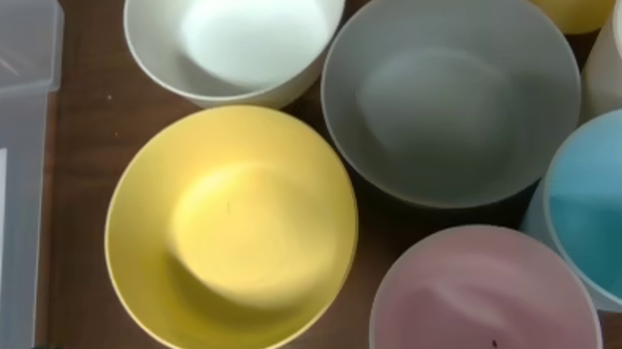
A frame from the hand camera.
[request] What's the spatial distance between pixel (x=493, y=35) and pixel (x=406, y=163), in inches? Tell me briefly.
[reply] Straight line: 3.2 in.
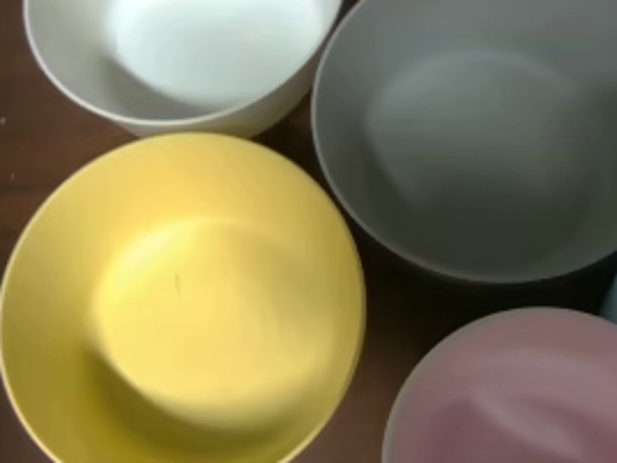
[request] What's the spatial distance between pixel (x=180, y=24) and pixel (x=88, y=383), in inches? Tell me briefly.
[reply] Straight line: 6.1 in.
